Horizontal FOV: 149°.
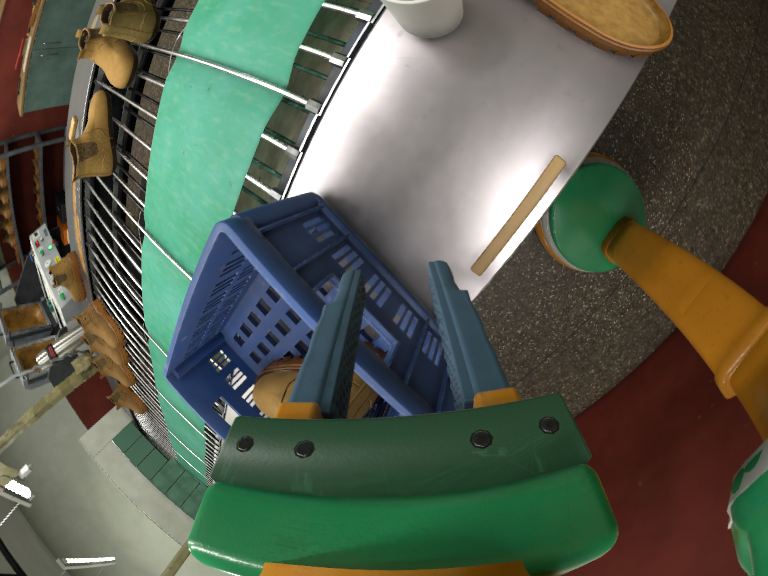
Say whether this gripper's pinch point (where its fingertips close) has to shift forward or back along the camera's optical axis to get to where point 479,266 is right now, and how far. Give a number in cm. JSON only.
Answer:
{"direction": "forward", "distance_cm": 16.5}

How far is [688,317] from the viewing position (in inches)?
12.65

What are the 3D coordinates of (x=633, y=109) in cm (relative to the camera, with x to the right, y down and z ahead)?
(90.6, -64.8, 65.0)

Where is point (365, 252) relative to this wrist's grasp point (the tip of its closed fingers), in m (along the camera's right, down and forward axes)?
(-0.029, -0.037, 0.185)

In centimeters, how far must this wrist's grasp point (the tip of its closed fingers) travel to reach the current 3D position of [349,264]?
16.1

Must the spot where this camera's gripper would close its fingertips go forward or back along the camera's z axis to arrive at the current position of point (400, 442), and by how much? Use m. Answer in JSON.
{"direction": "back", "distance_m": 0.114}

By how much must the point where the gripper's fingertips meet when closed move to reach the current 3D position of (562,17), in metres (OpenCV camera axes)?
(0.178, -0.276, 0.003)

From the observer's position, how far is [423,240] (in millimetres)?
349

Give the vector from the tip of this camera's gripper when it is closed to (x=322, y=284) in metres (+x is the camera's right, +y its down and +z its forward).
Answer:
(-0.062, 0.002, 0.092)

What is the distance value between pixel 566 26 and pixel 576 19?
0.99 inches

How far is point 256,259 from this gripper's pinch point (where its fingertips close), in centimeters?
12.3

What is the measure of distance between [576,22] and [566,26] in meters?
0.020

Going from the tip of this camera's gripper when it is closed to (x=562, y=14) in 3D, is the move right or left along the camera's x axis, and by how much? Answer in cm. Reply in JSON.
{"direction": "right", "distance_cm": 17.4}

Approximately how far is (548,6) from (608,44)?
74mm

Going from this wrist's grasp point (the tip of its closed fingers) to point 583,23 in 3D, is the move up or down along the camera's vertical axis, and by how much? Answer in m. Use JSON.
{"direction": "up", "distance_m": 0.259}

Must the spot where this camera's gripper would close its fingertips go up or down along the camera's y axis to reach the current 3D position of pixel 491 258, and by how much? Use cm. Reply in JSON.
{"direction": "up", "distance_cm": 2.9}

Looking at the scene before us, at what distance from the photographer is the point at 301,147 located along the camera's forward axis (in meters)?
0.373

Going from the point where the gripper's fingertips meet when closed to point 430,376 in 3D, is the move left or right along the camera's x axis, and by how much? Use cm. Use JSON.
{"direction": "right", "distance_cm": 4.3}

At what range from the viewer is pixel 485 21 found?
215mm

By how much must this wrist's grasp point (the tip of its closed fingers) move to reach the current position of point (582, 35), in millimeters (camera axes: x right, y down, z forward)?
(204, -264, 10)
